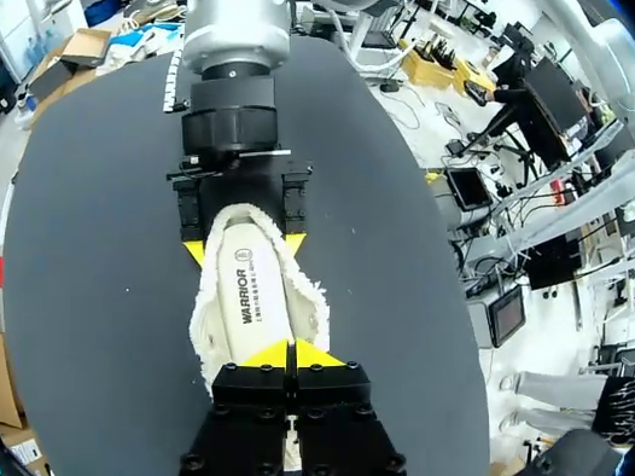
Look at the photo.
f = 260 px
Give the 3D distance separating point (374, 117) and point (161, 222). In centimeters, please.
=> Approximately 34.6 cm
Give the 3D distance separating point (262, 243) and point (415, 283). In centimeters, please.
=> Approximately 19.1 cm
Give the 3D distance separating point (361, 40) and point (173, 446). In centimeters, please.
=> Approximately 163.5 cm
Does point (262, 243) lie farther from the camera than point (374, 117)?
=> No
What's the range from the camera to point (331, 414) in centimeters?
=> Approximately 6.8 cm
I want to know how far point (415, 283) is from the camera. In centimeters, please.
=> Approximately 29.7 cm
I'm trying to figure out if point (161, 222) or point (361, 40) is closer to the camera. Which?
=> Point (161, 222)
